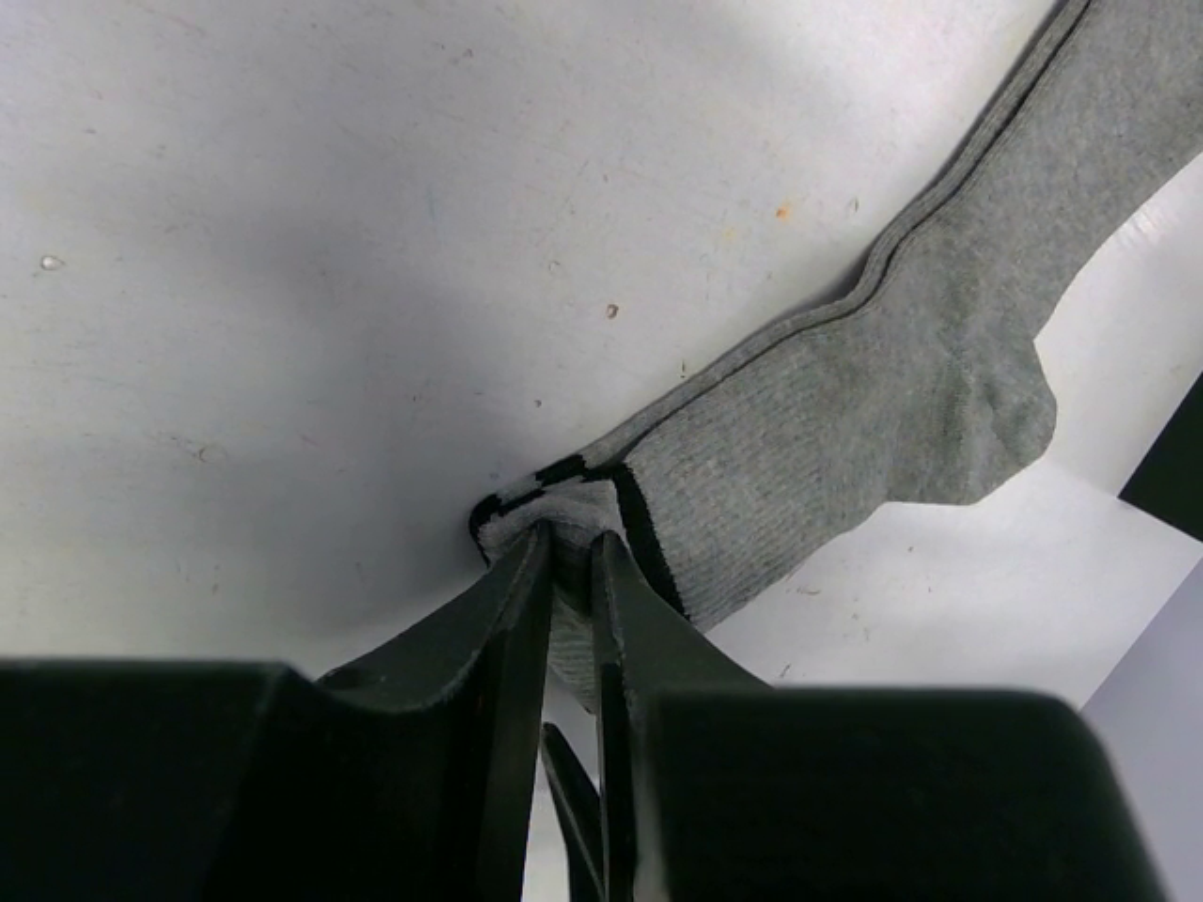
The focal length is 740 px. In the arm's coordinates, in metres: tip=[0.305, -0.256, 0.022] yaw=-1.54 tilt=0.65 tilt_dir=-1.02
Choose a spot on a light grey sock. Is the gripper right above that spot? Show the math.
Light grey sock: at (905, 389)
Going straight down, the gripper lands at: (561, 534)
Error right in the picture ≈ 0.103 m
Error up in the picture ≈ 0.006 m
Picture right, in the arm's axes = (cos(yaw), sin(yaw)) = (cos(-1.54), sin(-1.54)) = (0.031, -1.000)
Picture up, in the arm's axes = (-sin(yaw), cos(yaw)) = (1.000, 0.031)
Move = error right × picture right + error up × picture up = 0.103 × (0.031, -1.000) + 0.006 × (1.000, 0.031) = (0.009, -0.103) m
Target = tip + move = (0.305, -0.256) + (0.009, -0.103) = (0.314, -0.359) m
Distance to move = √(0.009² + (-0.103)²) = 0.103 m
Lined up (within 0.02 m)? 0.103 ≥ 0.02, so no
